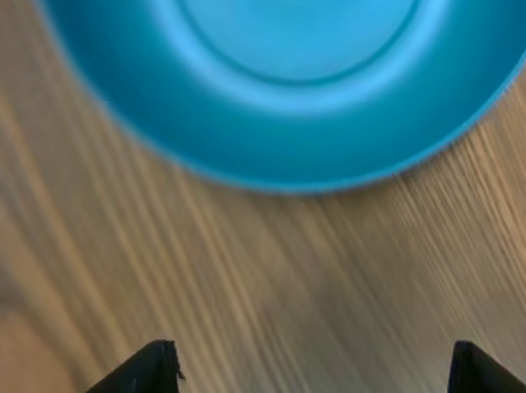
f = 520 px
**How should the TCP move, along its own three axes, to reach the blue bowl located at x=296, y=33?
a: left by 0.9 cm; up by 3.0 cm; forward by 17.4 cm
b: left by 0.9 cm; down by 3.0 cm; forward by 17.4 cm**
a: left by 0.9 cm; up by 3.0 cm; forward by 17.4 cm

